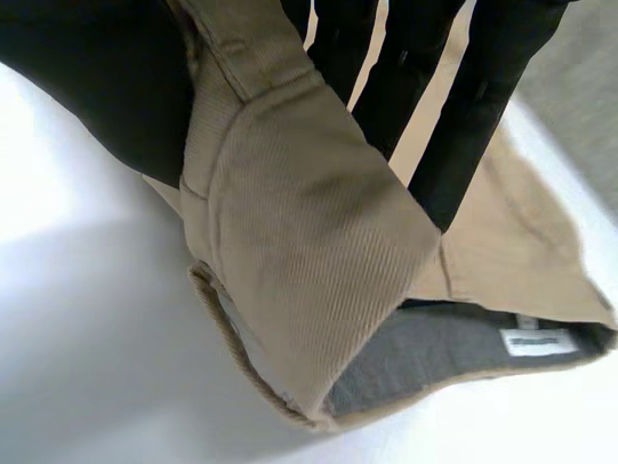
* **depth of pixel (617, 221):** 0.58 metres.
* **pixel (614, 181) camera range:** 0.58 metres.
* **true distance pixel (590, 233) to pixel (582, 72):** 0.21 metres.
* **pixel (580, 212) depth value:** 0.55 metres.
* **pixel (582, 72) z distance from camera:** 0.58 metres.
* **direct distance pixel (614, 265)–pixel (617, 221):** 0.10 metres.
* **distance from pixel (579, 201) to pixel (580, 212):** 0.02 metres.
